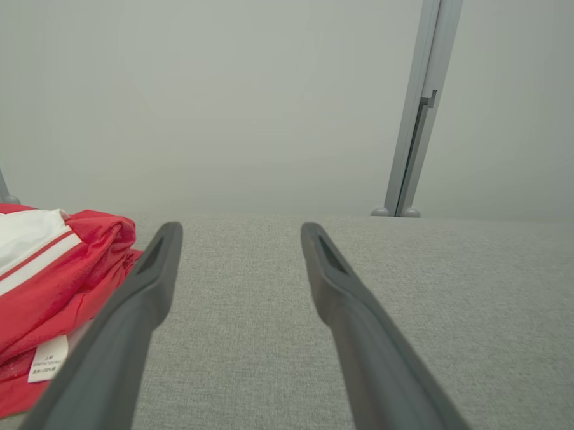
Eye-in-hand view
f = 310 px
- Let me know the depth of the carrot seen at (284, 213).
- I can't spot any carrot.
- In this picture, how far from the camera is the grey table seen at (481, 321)?
- roughly 10.7 in
